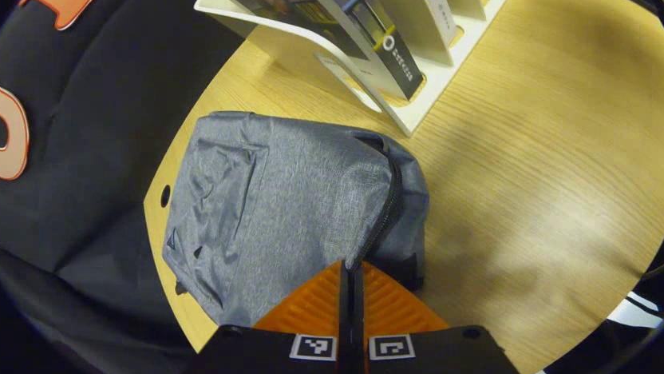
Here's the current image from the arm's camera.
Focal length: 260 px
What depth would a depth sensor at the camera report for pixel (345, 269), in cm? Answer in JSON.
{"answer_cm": 13.9}
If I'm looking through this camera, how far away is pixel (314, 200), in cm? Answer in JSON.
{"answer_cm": 21.2}
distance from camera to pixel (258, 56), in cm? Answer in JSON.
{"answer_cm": 40.1}
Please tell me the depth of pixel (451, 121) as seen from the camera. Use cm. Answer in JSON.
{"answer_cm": 20.2}
